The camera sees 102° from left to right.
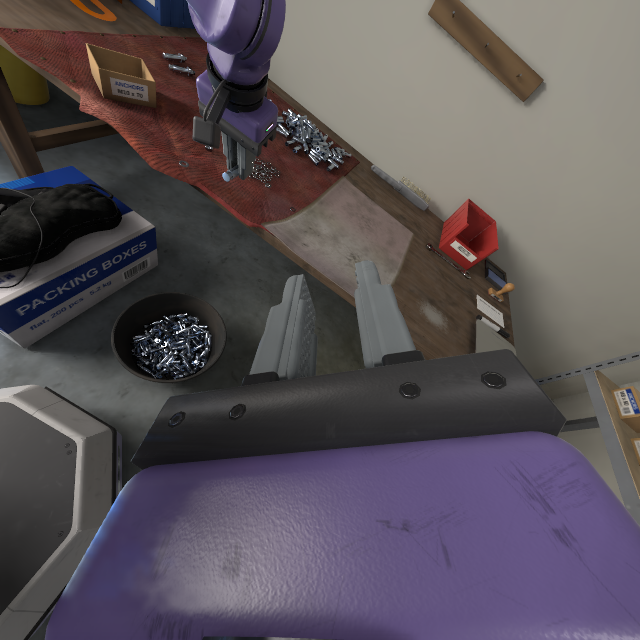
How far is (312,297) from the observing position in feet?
4.618

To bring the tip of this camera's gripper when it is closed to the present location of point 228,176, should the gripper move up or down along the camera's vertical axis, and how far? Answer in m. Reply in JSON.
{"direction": "up", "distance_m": 0.218}

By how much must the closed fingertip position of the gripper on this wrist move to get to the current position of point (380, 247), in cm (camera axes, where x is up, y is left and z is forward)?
(20.5, -17.8, 64.0)

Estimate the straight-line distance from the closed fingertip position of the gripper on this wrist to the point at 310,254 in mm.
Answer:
504

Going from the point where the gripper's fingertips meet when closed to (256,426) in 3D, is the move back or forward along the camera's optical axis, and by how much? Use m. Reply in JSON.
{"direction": "back", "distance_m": 0.091}

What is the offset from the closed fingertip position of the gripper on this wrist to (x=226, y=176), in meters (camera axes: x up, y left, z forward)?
(0.219, 0.163, 0.274)

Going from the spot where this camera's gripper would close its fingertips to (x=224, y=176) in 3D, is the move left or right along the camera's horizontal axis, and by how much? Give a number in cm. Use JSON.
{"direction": "left", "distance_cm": 16.7}

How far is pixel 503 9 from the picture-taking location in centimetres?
73.1

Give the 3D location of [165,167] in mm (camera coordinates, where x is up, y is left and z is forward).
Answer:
(338, 343, 572)

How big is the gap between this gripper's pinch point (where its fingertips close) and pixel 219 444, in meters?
0.108

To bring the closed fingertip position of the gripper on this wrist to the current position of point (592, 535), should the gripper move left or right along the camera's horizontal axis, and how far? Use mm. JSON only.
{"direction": "right", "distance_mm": 28}

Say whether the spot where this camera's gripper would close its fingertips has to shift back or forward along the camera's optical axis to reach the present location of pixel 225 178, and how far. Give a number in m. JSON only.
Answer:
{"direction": "forward", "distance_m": 0.277}

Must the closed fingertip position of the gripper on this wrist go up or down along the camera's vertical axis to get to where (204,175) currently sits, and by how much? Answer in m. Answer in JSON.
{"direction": "up", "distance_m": 0.317}

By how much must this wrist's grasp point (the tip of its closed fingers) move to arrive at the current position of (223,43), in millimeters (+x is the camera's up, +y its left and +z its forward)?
(247, 101, 94)

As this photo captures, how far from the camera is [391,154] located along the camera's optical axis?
107.0cm

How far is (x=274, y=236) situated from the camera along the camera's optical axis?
2.002 feet

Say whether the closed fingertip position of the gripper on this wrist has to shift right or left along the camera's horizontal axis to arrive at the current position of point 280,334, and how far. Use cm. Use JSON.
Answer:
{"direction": "left", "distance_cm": 2.4}
